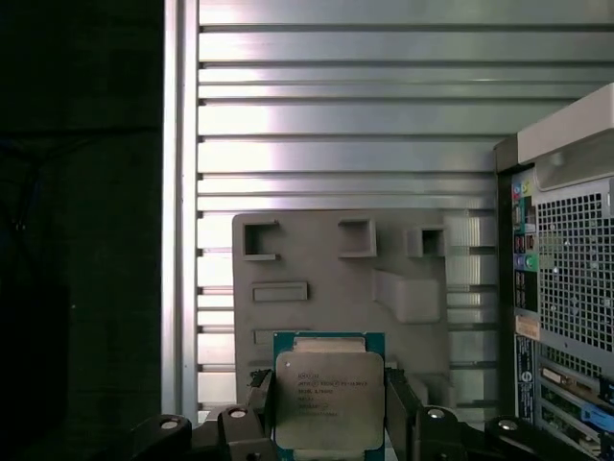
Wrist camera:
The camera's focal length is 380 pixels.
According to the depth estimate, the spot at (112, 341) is 1219 mm from the camera.
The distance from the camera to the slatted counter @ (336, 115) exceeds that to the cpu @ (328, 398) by 253 mm.
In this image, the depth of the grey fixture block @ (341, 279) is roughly 388 mm.
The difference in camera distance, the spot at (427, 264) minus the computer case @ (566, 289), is 86 mm.
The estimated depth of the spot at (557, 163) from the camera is 312 mm.
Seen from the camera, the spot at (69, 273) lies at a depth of 1230 mm.
